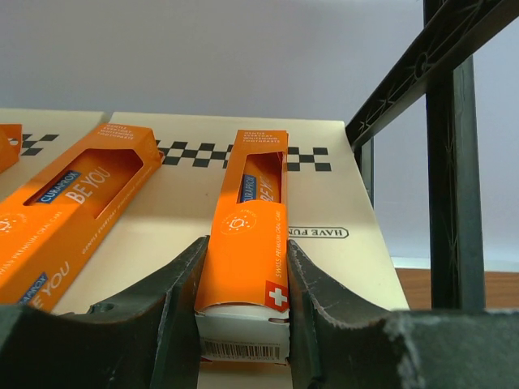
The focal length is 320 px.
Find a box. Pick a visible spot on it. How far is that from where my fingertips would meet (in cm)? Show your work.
Where the fingertips would meet: at (247, 249), depth ≈ 14.8 cm
Box: at (57, 219), depth ≈ 14.4 cm
Forward = object depth − fingertip depth = 14.4 − 14.8 = -0.4 cm
Right of the fingertips ≈ -8.7 cm
Down from the fingertips ≈ -1.4 cm
Distance = √(forward² + right² + down²) = √((-0.4)² + (-8.7)² + (-1.4)²) = 8.8 cm
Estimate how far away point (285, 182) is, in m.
0.191
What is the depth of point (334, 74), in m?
0.341
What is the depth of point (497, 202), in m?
0.429
